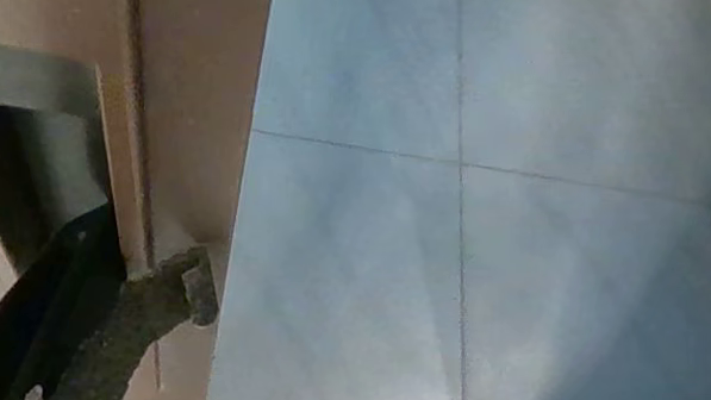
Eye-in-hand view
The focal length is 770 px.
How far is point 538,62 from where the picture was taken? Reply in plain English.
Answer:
The depth is 5.8 ft.
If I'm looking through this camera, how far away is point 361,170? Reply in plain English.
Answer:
The camera is 5.0 ft from point 361,170.
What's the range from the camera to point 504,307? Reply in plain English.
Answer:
Approximately 4.8 ft.
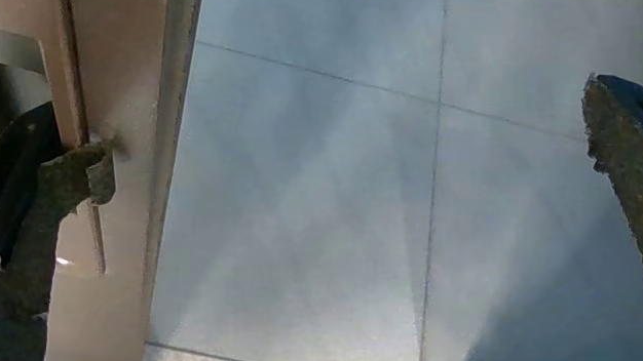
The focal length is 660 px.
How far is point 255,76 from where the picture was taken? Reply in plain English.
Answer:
The depth is 4.9 ft.
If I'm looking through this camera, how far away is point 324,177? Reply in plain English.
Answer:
The camera is 4.7 ft from point 324,177.
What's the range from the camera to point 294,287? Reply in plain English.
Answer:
Approximately 4.4 ft.
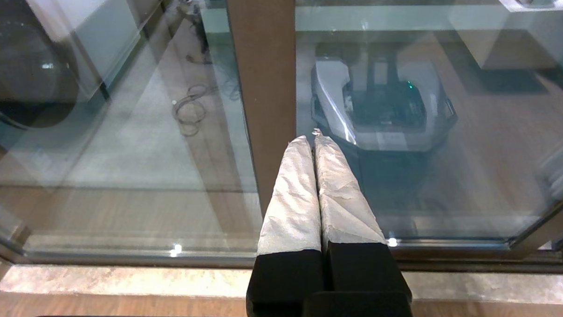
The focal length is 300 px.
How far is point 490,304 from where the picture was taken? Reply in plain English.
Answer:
The depth is 3.4 ft.
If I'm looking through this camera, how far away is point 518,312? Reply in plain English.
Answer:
The camera is 3.3 ft from point 518,312.
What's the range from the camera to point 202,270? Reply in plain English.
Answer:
Approximately 3.6 ft.
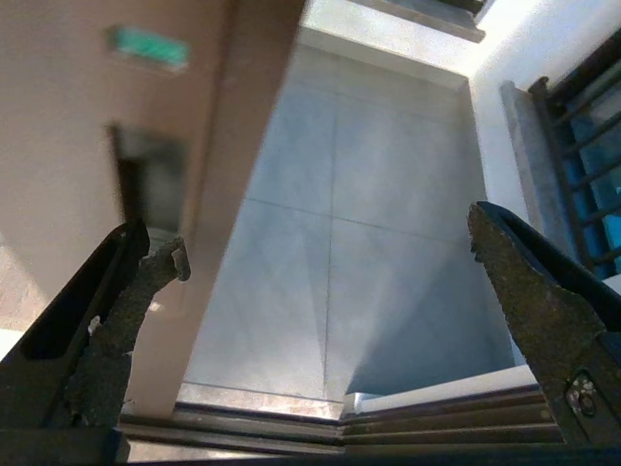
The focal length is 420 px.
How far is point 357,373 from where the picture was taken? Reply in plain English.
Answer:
The depth is 4.5 ft.
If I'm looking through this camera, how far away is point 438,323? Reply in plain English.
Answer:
The camera is 5.2 ft from point 438,323.
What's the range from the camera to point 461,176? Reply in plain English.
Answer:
Approximately 6.5 ft.
